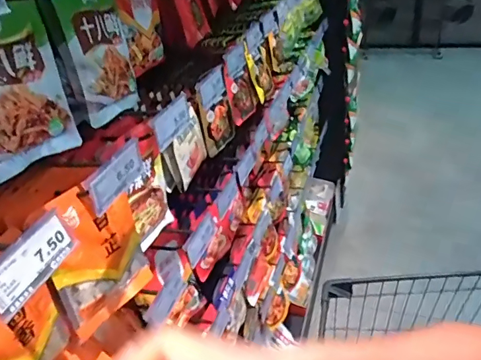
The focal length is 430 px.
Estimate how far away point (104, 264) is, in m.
0.547
